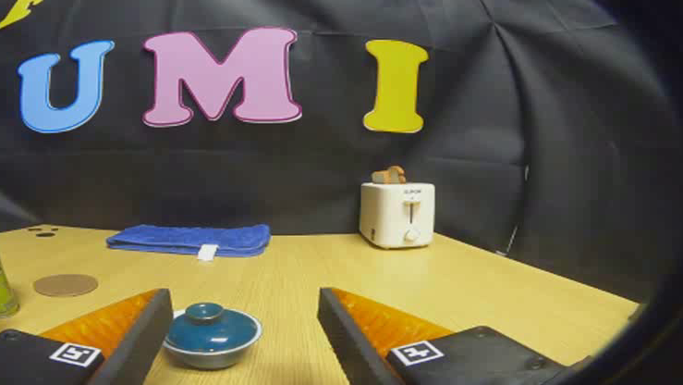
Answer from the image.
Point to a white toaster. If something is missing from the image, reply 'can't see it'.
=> <397, 214>
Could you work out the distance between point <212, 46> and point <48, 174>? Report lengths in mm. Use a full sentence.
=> Measured point to point, point <212, 46> and point <48, 174> are 567 mm apart.
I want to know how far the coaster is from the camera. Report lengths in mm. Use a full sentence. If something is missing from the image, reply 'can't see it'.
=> In this image, the depth of the coaster is roughly 204 mm.
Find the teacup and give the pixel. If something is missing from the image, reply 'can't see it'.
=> <211, 337>
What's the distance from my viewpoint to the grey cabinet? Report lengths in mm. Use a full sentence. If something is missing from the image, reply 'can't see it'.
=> can't see it
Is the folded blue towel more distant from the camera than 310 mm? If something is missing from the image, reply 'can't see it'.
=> yep
